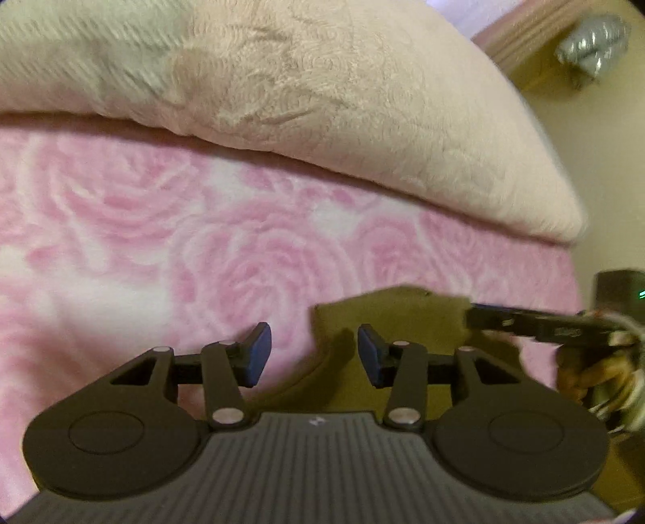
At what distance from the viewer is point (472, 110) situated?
0.24 meters

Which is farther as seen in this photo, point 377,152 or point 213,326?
point 377,152

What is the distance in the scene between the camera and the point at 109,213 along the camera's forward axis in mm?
133

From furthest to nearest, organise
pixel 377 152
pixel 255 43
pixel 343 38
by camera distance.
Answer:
1. pixel 377 152
2. pixel 343 38
3. pixel 255 43

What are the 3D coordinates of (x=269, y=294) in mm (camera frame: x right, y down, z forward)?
(-25, 21, 168)

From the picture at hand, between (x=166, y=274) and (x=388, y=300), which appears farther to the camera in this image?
(x=388, y=300)

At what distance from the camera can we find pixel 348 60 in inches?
6.33

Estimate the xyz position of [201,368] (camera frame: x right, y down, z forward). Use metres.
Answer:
(-0.038, 0.037, 0.092)

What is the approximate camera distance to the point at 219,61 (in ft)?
0.42

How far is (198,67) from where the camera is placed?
126mm

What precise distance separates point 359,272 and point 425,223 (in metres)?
0.10

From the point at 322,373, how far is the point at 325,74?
0.17m

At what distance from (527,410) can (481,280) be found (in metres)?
0.28

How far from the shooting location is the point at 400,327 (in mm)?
193

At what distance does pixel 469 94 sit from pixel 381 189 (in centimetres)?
14.5

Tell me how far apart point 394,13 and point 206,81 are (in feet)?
0.72

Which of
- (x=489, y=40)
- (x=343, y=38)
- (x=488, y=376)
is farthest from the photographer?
(x=489, y=40)

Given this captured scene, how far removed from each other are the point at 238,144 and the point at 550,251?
27.30 inches

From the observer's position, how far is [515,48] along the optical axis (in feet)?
3.23

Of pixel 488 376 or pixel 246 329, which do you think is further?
pixel 246 329

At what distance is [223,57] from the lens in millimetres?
128

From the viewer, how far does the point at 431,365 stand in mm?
91

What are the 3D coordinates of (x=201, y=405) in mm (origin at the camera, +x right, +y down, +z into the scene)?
(-53, 70, 124)
